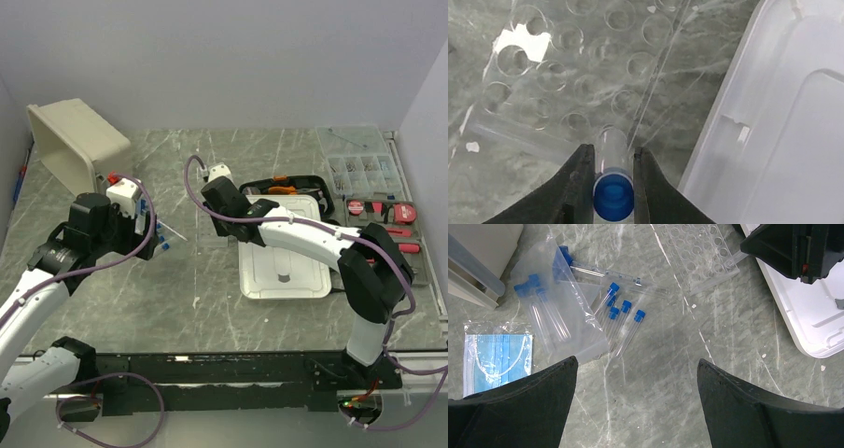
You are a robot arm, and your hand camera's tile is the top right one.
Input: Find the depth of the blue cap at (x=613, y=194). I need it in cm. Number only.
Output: 12.2
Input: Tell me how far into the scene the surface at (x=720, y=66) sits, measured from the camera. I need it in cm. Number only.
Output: 24.1
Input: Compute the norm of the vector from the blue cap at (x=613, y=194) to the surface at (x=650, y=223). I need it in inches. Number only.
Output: 1.7
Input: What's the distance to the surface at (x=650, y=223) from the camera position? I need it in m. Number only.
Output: 0.080
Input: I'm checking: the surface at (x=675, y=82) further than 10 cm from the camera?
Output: Yes
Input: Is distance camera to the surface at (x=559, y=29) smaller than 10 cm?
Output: No
